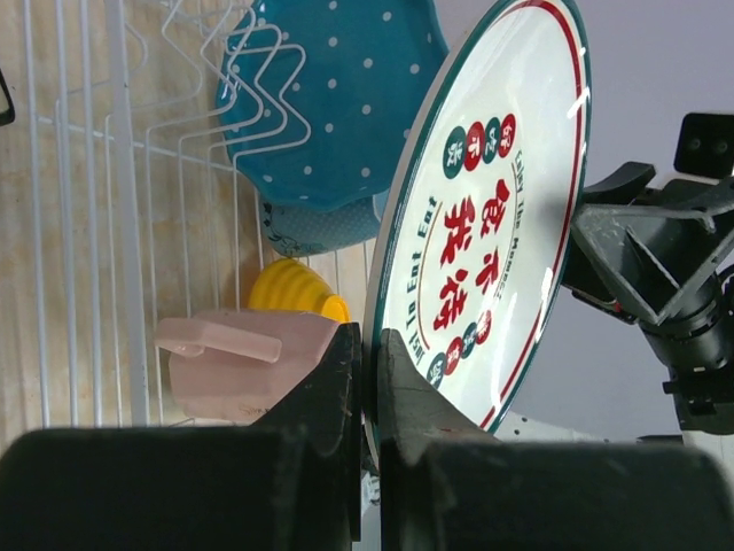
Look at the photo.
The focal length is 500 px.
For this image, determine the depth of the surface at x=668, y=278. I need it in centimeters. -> That's 27.0 cm.
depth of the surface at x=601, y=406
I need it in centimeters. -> The surface at x=601, y=406 sits about 82.7 cm away.
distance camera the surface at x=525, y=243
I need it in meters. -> The camera is 0.265 m from the surface at x=525, y=243.
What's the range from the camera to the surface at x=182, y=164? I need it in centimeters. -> 39.4 cm.
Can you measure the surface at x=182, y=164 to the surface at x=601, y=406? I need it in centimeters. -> It's about 75.8 cm.
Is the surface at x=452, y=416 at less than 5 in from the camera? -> yes
